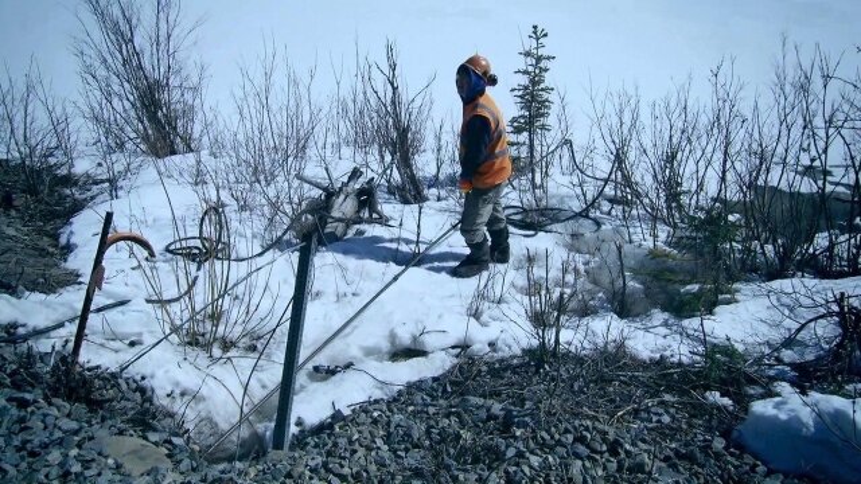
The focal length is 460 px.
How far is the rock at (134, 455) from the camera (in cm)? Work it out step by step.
Edges: (103, 437), (166, 468)
Physical size ≈ 35.9 cm
Apparent size = √((166 − 103)² + (468 − 437)²) = 70 px
Distance from the camera = focal length × physical size / apparent size = 460 × 35.9 / 70 = 235.9 cm
